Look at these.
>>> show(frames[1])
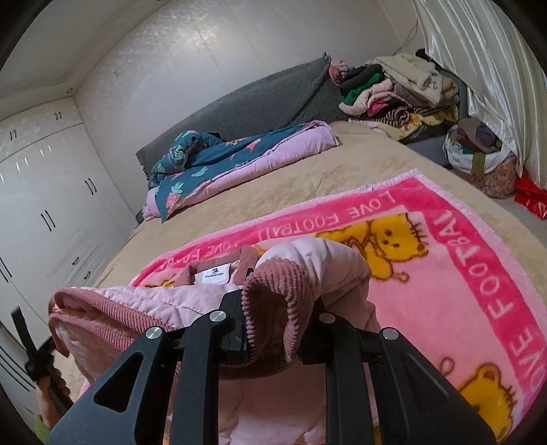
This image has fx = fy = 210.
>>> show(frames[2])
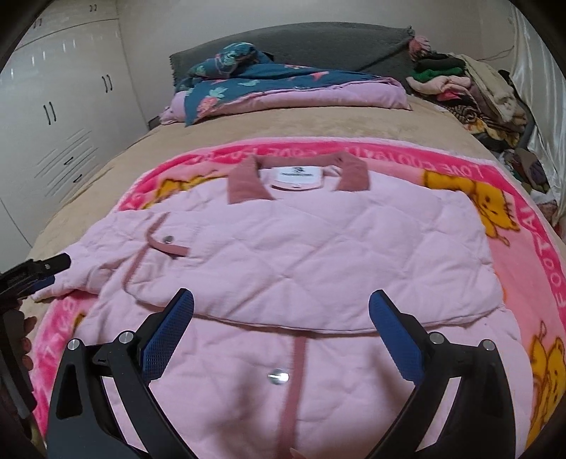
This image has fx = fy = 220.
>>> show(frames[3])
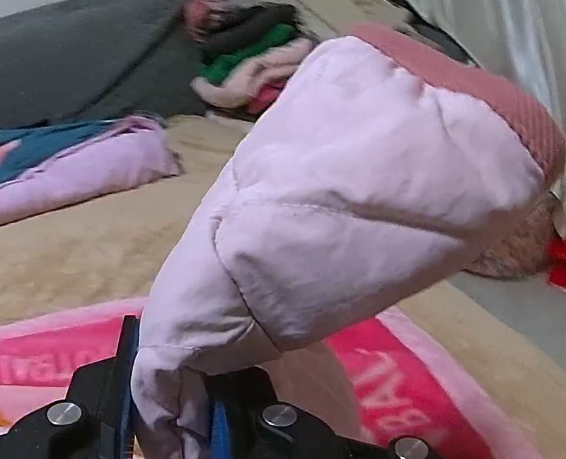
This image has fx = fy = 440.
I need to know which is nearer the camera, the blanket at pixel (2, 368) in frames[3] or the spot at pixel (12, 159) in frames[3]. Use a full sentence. Of the spot at pixel (12, 159) in frames[3] and the blanket at pixel (2, 368) in frames[3], the one nearer the lens is the blanket at pixel (2, 368) in frames[3].
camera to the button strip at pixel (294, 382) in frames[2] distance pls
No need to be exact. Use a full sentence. The distance from the camera to the button strip at pixel (294, 382) in frames[2] comes out to 14 cm.
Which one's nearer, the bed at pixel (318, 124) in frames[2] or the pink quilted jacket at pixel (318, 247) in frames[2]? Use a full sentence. In the comparison between the bed at pixel (318, 124) in frames[2] and the pink quilted jacket at pixel (318, 247) in frames[2], the closer to the camera is the pink quilted jacket.
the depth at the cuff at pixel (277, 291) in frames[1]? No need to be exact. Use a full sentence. From where the picture was taken, the cuff at pixel (277, 291) in frames[1] is about 7 cm away.
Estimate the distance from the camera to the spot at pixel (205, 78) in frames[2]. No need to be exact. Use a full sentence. The spot at pixel (205, 78) in frames[2] appears at a camera distance of 108 cm.
